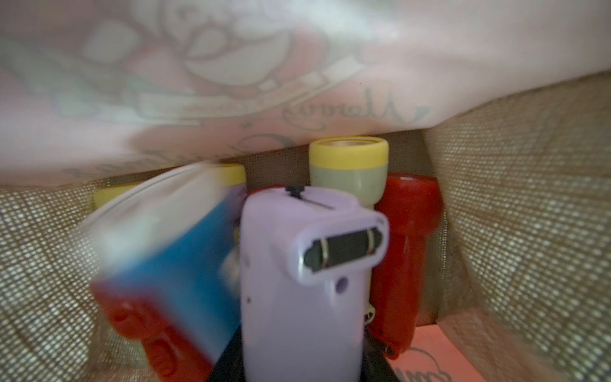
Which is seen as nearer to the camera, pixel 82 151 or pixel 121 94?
pixel 121 94

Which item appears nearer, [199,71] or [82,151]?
[199,71]

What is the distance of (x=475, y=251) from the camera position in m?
0.088

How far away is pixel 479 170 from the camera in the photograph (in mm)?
87

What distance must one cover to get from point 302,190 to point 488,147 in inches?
2.99

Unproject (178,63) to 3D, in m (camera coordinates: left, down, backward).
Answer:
(0.028, -0.028, -0.048)

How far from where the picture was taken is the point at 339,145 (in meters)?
0.110

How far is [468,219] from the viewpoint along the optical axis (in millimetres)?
92

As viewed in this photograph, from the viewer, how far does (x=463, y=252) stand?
0.096 metres

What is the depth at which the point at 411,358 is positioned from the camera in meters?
0.153

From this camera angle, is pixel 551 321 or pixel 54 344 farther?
pixel 54 344

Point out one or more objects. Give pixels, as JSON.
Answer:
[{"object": "blurred blue flashlight", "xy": [185, 264]}, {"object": "lilac flashlight", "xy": [298, 281]}]

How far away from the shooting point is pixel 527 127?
0.225ft

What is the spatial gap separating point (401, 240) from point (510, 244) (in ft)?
0.197

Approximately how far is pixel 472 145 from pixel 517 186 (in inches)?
1.00

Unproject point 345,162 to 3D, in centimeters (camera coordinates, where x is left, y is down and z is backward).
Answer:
(-2.1, -1.5, -10.4)

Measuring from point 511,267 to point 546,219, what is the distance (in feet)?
0.065

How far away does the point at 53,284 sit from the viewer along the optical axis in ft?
0.299
